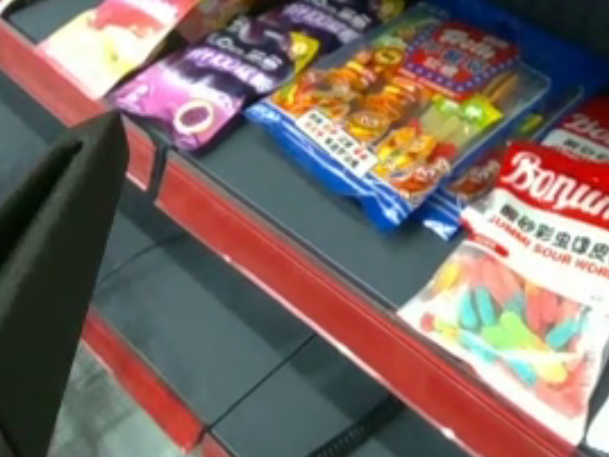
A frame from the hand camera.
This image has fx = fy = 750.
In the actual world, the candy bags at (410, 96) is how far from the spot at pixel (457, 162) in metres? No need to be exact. roughly 0.07 m
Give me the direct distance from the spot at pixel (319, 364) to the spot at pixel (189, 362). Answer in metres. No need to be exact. roughly 0.16 m
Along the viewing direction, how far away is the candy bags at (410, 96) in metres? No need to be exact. roughly 0.55 m
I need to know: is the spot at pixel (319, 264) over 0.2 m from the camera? yes
